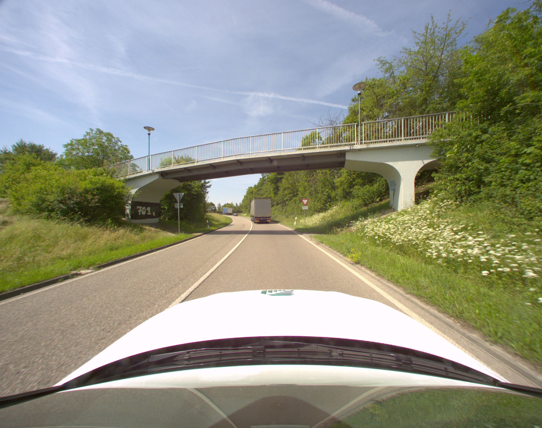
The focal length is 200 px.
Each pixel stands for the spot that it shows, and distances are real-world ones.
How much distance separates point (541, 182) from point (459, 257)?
2.82 m

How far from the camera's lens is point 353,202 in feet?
61.2

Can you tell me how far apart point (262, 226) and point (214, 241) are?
44.4ft

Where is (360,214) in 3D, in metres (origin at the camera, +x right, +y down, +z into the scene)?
(5.77, 0.11, 13.67)

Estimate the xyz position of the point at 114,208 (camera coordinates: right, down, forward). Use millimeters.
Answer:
(-10581, -271, 13384)

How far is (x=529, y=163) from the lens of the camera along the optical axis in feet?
17.5

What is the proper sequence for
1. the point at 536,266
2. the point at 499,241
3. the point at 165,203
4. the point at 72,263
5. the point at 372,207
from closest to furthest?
the point at 536,266
the point at 499,241
the point at 72,263
the point at 372,207
the point at 165,203

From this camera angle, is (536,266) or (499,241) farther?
(499,241)

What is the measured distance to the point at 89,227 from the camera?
35.8ft

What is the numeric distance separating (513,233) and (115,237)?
1528 cm

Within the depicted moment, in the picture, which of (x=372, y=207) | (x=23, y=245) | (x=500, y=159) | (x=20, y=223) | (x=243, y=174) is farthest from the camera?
(x=243, y=174)

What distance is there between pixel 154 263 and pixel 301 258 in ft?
16.1

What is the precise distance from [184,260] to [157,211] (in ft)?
50.1

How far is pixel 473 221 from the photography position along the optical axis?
19.0 ft

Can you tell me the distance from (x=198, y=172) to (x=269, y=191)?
49.4 m

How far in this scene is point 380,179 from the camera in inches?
691

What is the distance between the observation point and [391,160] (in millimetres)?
11459

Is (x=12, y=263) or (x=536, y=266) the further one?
(x=12, y=263)

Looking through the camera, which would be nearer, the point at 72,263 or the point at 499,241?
the point at 499,241

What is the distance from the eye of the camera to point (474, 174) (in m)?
6.71

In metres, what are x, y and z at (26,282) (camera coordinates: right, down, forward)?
(-5.58, 1.56, 4.57)

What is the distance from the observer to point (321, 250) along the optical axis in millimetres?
8226

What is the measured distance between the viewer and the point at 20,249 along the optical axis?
6.77m
